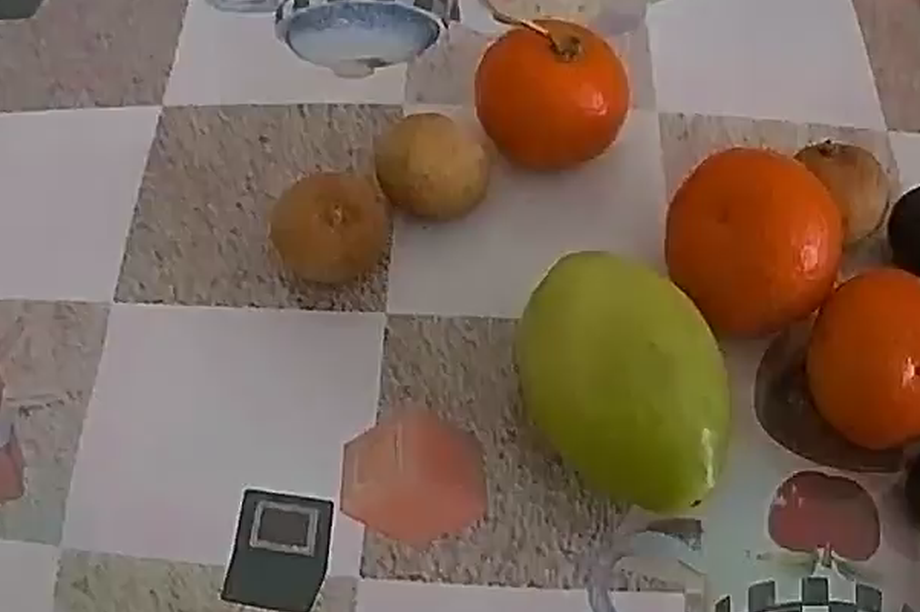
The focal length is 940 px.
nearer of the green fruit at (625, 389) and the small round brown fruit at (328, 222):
the green fruit
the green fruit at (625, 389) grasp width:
49 mm
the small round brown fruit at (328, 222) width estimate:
26 mm
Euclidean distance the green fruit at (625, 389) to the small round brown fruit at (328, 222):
74 mm
